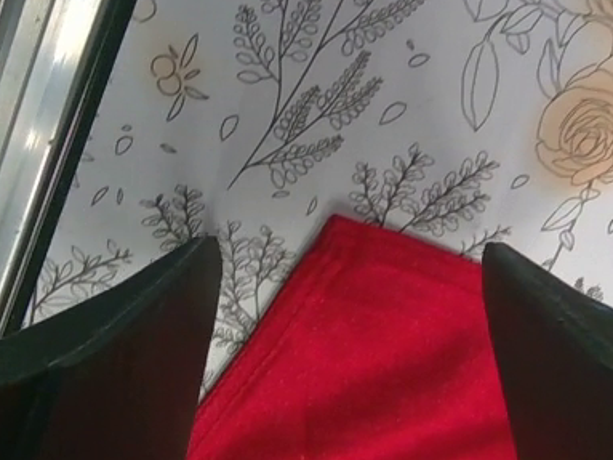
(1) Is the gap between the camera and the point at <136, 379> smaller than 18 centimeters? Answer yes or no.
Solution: yes
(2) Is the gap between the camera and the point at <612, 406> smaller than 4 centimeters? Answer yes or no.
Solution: no
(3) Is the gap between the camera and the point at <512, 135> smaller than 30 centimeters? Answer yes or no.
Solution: yes
